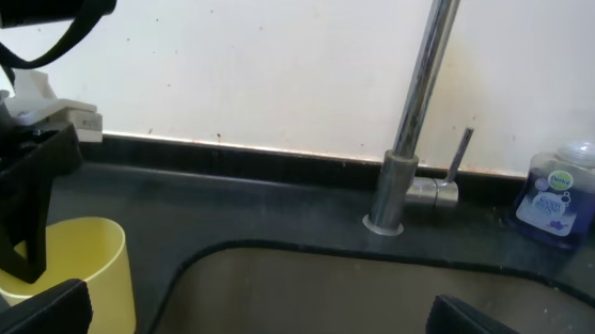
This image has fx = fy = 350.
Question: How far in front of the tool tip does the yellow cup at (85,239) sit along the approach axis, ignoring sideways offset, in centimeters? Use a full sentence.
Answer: Ignoring sideways offset, the yellow cup at (85,239) is ahead of the fingertips along the tool axis by 13.1 cm.

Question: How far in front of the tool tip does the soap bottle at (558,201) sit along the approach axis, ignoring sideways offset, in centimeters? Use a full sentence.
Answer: Ignoring sideways offset, the soap bottle at (558,201) is ahead of the fingertips along the tool axis by 26.0 cm.

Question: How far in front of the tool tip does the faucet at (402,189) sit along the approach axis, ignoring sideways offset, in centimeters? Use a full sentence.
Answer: Ignoring sideways offset, the faucet at (402,189) is ahead of the fingertips along the tool axis by 26.1 cm.

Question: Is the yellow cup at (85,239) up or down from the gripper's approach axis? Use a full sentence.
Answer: For pointing at the yellow cup at (85,239), the required vertical shift in the gripper frame is down.

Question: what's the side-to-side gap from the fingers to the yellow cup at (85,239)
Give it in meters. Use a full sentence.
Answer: The left/right displacement of the yellow cup at (85,239) relative to the tool tip is 0.130 m left.

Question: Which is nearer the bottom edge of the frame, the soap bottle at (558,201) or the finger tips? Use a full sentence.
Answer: The finger tips are closer to the bottom edge than the soap bottle at (558,201).

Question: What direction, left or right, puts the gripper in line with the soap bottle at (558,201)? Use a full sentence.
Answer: To bring the tool in line with the soap bottle at (558,201), nudge it right.

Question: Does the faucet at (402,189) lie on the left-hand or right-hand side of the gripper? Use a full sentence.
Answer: Compared with the jaws, the faucet at (402,189) is off to the right.

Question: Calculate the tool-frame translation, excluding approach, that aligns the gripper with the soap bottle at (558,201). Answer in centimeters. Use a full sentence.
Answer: To line the gripper up with the soap bottle at (558,201) in its own frame, it should move 32.4 cm right and 12.4 cm down.

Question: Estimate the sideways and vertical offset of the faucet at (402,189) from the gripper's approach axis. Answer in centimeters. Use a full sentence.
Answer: To center the faucet at (402,189) on the tool axis, the gripper moves 15.0 cm right and 11.1 cm down.

